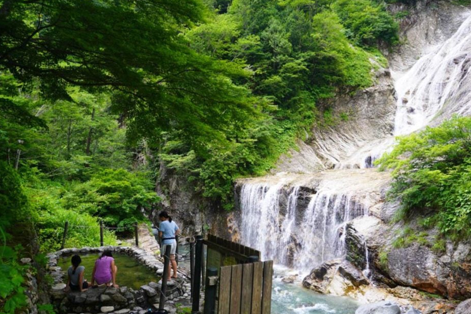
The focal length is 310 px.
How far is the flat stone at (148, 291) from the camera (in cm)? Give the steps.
Endpoints: (140, 286), (156, 294)
True span ~ 34.6 cm
Span in pixels = sqrt((156 - 140)**2 + (294 - 286)**2) = 18 px
Depth = focal length * true span / span in pixels = 310 * 34.6 / 18 = 595.9 cm
